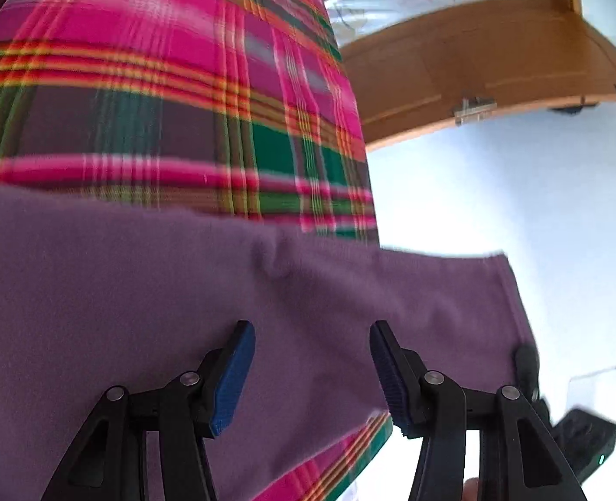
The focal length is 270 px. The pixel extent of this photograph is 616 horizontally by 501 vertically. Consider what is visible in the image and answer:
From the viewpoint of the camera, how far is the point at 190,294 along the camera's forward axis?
0.11 meters

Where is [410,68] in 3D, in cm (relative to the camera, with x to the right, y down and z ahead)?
(48.2, -87.5, 99.6)

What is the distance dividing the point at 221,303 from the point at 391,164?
4.325 ft

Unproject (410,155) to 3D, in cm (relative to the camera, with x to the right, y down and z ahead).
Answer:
(50.3, -47.2, 119.7)

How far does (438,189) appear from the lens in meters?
1.11

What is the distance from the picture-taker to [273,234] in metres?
0.14

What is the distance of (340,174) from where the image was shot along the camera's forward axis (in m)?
0.24

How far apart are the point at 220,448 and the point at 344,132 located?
28.9cm

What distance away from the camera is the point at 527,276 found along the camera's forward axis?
0.84 metres

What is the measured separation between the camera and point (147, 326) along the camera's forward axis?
9.0 centimetres

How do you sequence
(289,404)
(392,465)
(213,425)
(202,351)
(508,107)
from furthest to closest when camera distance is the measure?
(392,465) → (508,107) → (289,404) → (202,351) → (213,425)

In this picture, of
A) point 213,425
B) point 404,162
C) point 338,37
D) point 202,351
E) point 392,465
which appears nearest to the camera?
point 213,425

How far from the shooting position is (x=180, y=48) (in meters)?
0.11

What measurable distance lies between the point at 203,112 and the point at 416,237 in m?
1.18

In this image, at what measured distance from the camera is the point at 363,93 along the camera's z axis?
1.14 m

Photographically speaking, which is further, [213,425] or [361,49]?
[361,49]

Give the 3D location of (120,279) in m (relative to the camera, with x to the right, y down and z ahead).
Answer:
(-0.071, 0.010, 0.082)

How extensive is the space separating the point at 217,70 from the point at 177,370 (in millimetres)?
173

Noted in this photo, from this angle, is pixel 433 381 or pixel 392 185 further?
pixel 392 185

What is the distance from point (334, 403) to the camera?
0.15 m

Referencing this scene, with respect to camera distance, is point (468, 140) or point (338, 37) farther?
point (338, 37)

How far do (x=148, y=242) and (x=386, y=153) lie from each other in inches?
54.02

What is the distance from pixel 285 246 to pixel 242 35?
0.18 metres
